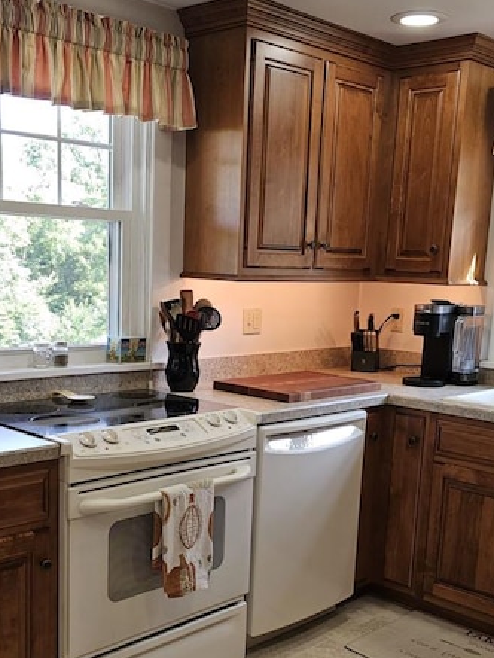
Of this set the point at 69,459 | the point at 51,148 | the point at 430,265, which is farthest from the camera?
the point at 430,265

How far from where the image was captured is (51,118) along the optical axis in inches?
121

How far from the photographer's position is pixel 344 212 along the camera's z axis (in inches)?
148

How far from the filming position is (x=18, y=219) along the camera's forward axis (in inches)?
118

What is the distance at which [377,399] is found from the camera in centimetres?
345

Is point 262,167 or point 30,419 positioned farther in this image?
point 262,167

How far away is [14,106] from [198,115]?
757mm

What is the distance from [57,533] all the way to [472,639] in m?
1.84

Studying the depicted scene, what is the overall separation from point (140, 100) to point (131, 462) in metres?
1.40

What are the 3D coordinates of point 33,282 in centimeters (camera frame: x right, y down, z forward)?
(-77, -16, 305)

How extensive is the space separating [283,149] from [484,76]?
101 cm

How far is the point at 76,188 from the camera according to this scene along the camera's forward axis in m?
3.17

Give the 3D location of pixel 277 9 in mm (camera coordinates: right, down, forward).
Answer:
(112, -1186, 3296)

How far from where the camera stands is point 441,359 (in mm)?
3796

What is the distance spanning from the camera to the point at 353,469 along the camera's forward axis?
337cm

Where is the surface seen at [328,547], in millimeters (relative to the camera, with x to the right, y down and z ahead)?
(324, 871, 3295)

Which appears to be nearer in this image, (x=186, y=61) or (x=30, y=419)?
(x=30, y=419)

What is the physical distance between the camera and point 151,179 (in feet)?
11.0

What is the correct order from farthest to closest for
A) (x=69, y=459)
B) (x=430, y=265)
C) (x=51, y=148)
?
(x=430, y=265) → (x=51, y=148) → (x=69, y=459)

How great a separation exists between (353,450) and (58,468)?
4.53 ft

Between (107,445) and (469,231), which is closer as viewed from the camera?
(107,445)

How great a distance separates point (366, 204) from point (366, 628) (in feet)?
6.08

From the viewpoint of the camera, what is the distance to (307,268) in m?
3.60
